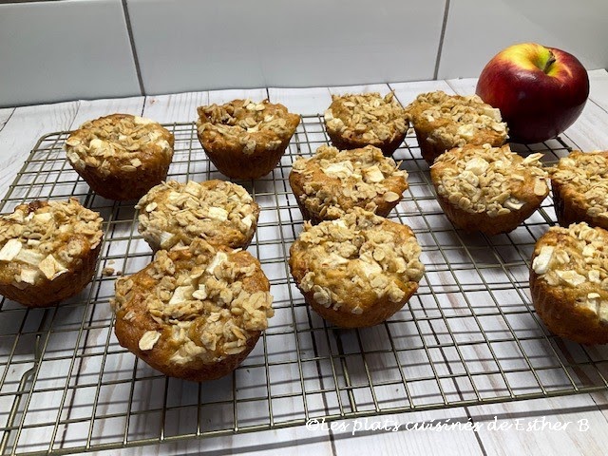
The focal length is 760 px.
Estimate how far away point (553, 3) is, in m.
0.597
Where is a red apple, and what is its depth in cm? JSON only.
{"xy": [535, 90], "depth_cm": 51.4}
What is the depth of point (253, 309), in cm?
37.4
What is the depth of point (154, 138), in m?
0.478
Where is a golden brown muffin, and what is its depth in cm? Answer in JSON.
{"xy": [193, 310], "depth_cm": 37.5}
